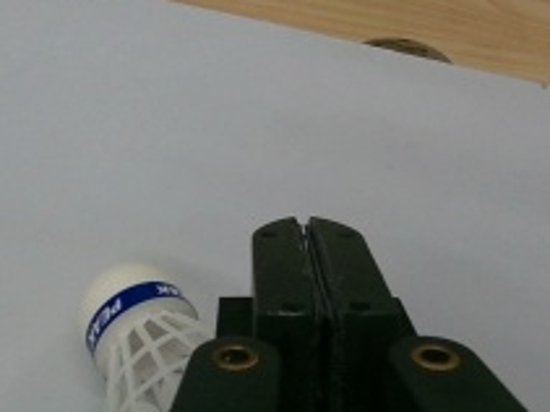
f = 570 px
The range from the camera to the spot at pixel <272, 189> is 17.7 centimeters.
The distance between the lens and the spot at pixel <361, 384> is 7.9 centimeters.
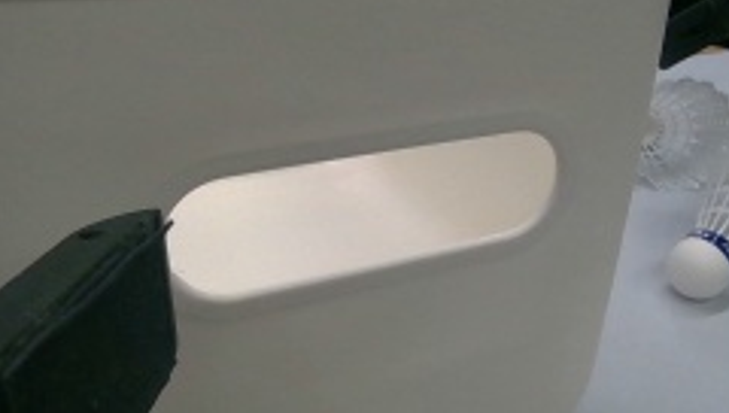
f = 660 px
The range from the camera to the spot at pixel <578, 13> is 13.6 centimeters.
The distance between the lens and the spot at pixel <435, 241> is 30.1 centimeters.
